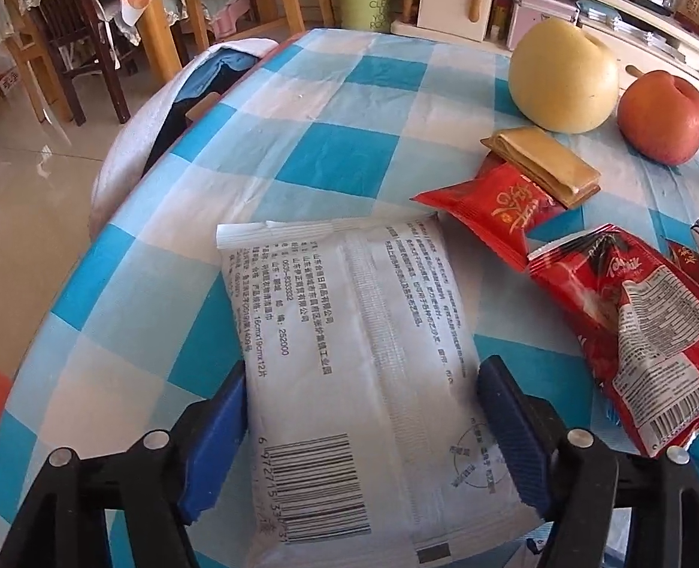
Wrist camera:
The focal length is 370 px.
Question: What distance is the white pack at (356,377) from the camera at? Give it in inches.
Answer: 4.1 inches.

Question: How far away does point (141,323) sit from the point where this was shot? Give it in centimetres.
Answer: 14.5 centimetres.

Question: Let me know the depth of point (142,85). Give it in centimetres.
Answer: 117.8 centimetres.

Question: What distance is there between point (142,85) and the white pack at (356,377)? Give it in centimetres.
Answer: 161.4 centimetres.

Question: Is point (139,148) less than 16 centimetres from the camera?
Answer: No.

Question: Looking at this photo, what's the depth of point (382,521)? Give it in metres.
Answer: 0.083 metres.

